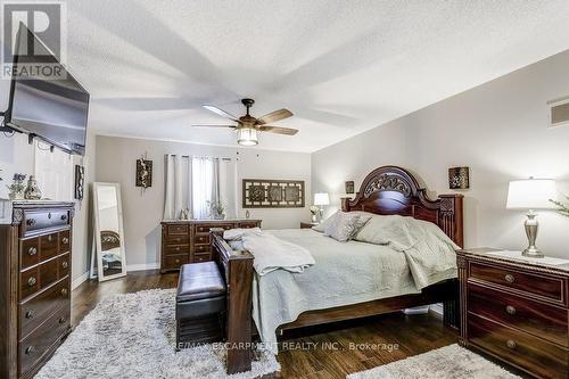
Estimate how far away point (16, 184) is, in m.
2.090
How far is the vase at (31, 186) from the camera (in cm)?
217.0
